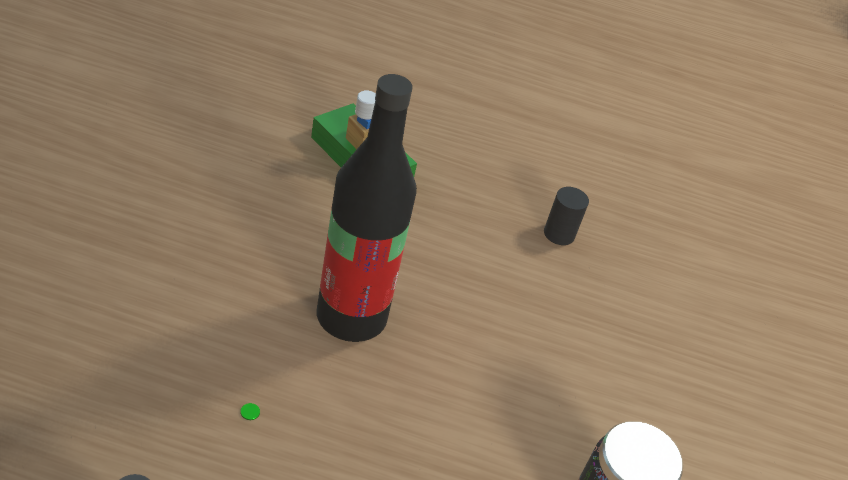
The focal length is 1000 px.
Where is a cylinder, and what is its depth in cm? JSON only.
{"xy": [365, 104], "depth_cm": 115.6}
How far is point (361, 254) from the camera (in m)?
0.945
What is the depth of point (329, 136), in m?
1.218
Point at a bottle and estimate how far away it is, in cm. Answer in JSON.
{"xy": [369, 222], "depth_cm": 91.5}
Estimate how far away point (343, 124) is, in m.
1.230
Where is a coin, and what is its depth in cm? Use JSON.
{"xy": [250, 411], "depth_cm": 95.3}
